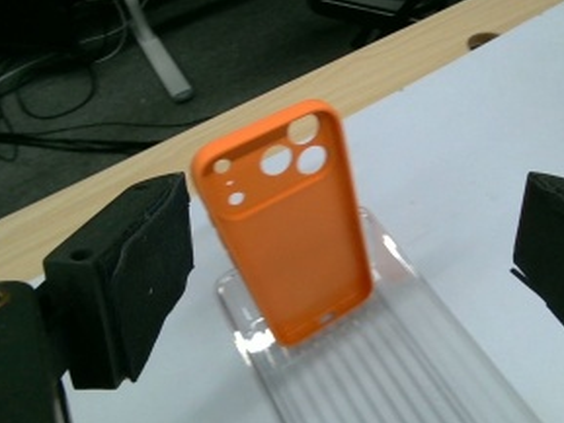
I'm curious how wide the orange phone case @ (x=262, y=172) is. I'd estimate 2.9 inches.
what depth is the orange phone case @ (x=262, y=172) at It's roughly 8.2 inches from the lens.
